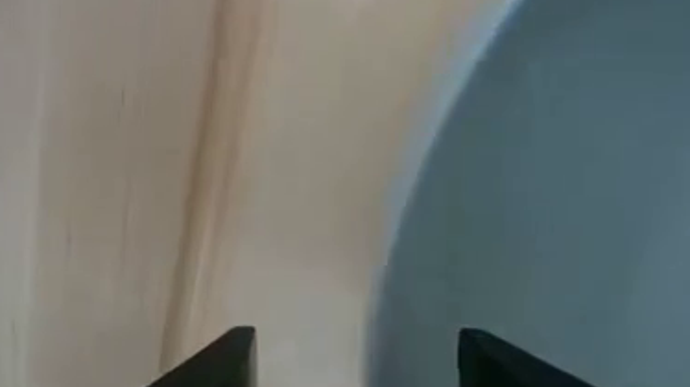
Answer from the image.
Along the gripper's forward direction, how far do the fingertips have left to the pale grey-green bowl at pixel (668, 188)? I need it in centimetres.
about 5 cm
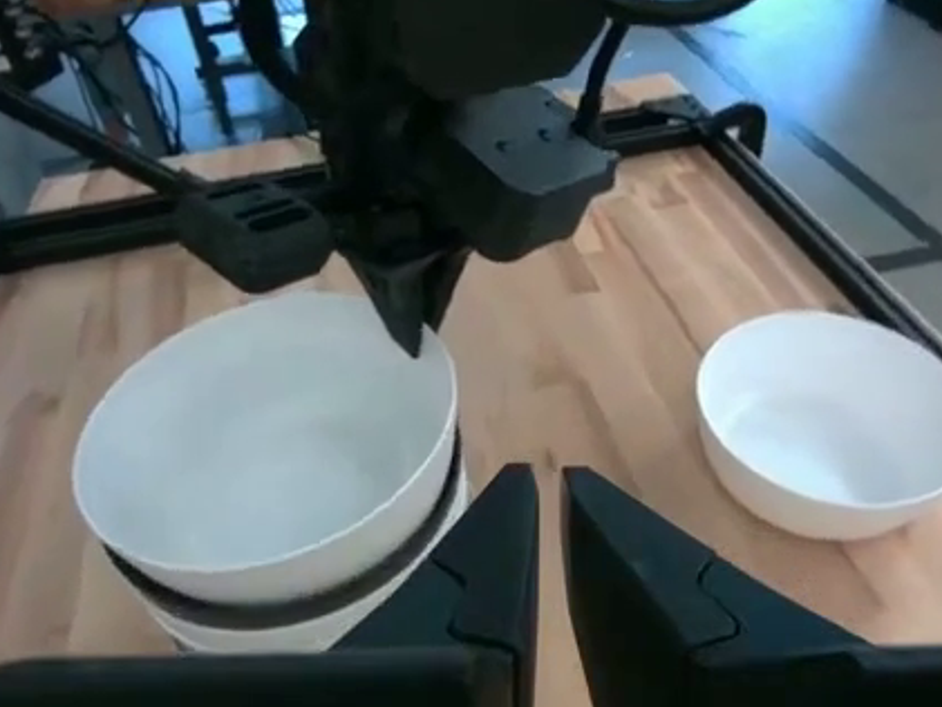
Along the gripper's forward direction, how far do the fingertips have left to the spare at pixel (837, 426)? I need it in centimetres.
about 36 cm
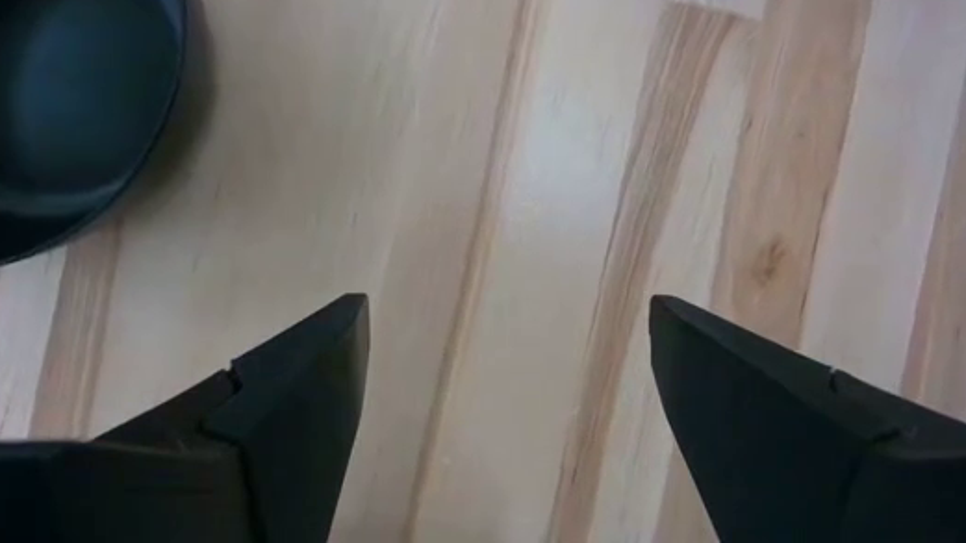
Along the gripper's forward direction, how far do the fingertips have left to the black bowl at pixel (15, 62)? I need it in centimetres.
about 18 cm
